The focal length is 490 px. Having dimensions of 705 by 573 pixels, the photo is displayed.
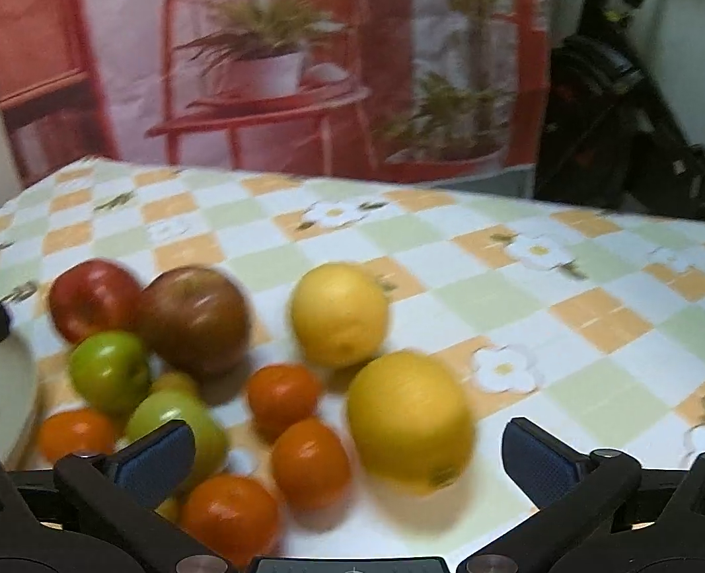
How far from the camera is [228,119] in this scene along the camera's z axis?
91.6 centimetres

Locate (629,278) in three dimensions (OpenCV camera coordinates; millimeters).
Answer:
(211, -8, 335)

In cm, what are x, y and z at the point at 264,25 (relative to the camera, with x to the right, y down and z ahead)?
(-16.6, -50.0, 84.1)

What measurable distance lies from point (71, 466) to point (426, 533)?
0.16 m

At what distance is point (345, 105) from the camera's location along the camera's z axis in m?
1.00

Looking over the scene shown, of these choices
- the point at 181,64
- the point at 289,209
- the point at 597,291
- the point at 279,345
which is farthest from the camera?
the point at 181,64

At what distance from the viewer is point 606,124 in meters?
1.09

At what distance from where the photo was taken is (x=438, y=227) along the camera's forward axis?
1.351 ft

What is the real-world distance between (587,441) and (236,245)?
0.30 m

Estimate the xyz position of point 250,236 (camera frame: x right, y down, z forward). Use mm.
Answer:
(-87, -42, 412)

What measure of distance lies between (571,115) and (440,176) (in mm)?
418

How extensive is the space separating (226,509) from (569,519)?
0.14 m

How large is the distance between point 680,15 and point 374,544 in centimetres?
148.8

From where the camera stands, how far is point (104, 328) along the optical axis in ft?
0.87

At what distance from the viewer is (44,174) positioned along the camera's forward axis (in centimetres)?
79.7

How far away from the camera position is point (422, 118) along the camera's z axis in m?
1.08

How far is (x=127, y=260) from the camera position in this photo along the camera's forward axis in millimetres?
393

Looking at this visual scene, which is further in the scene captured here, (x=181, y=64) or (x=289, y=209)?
(x=181, y=64)

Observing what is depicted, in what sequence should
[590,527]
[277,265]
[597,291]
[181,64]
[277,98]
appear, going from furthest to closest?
[277,98] → [181,64] → [277,265] → [597,291] → [590,527]

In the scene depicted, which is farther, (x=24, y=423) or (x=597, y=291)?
(x=597, y=291)

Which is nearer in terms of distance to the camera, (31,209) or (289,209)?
(289,209)

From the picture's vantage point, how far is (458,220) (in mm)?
419

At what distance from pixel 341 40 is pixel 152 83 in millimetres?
383
